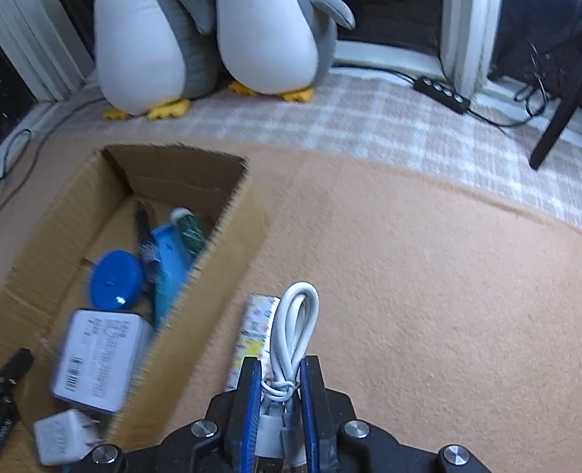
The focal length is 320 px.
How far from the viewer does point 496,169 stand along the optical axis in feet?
0.836

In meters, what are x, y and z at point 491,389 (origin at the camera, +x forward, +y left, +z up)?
(0.157, -0.127, -0.089)

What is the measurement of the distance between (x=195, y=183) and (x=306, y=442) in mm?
206

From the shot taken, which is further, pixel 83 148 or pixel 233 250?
pixel 83 148

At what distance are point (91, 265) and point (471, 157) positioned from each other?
360 millimetres

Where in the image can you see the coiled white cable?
(289, 339)

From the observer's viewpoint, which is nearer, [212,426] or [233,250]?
[212,426]

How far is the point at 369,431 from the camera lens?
71mm

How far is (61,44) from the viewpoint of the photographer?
0.445 meters

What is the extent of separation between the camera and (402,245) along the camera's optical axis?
221mm

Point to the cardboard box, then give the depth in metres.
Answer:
(194, 297), 0.158 metres

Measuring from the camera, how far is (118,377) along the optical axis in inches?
6.36

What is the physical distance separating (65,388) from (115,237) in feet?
0.464

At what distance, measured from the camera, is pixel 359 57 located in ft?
1.178

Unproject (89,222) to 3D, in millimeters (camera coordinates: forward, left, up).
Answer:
(256, 183, 18)

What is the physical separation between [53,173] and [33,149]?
161 mm

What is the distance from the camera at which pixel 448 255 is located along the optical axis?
21.2 cm

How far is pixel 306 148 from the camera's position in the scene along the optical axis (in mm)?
291

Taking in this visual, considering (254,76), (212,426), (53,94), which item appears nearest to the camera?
(212,426)
